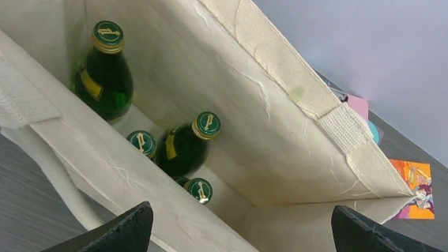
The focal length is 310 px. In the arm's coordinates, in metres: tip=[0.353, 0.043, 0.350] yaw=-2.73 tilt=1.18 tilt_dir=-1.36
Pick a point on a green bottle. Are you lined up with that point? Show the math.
Green bottle: at (103, 79)
Where the gripper would land if lowered straight down: (199, 223)
Error right in the picture ≈ -0.076 m
Error up in the picture ≈ 0.165 m
Picture right, in the arm's axes = (cos(yaw), sin(yaw)) = (cos(-2.73), sin(-2.73)) = (-0.916, -0.400)
Picture up, in the arm's axes = (-sin(yaw), cos(yaw)) = (0.400, -0.916)
Move = error right · picture right + error up · picture up = -0.076 · (-0.916, -0.400) + 0.165 · (0.400, -0.916) = (0.136, -0.121) m
New position = tip + move = (0.353, 0.043) + (0.136, -0.121) = (0.489, -0.078) m
Distance to move = √(0.136² + (-0.121)²) = 0.182 m
Lined up (within 0.02 m)? 0.182 ≥ 0.02, so no
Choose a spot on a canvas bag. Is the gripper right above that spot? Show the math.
Canvas bag: at (294, 153)
Where the gripper would land if lowered straight down: (199, 223)
Error right in the picture ≈ 0.104 m
Error up in the picture ≈ 0.074 m
Picture right, in the arm's axes = (cos(yaw), sin(yaw)) = (cos(-2.73), sin(-2.73)) = (-0.916, -0.400)
Picture up, in the arm's axes = (-sin(yaw), cos(yaw)) = (0.400, -0.916)
Move = error right · picture right + error up · picture up = 0.104 · (-0.916, -0.400) + 0.074 · (0.400, -0.916) = (-0.066, -0.109) m
New position = tip + move = (0.353, 0.043) + (-0.066, -0.109) = (0.287, -0.066) m
Distance to move = √((-0.066)² + (-0.109)²) = 0.127 m
Lined up (within 0.02 m)? 0.127 ≥ 0.02, so no
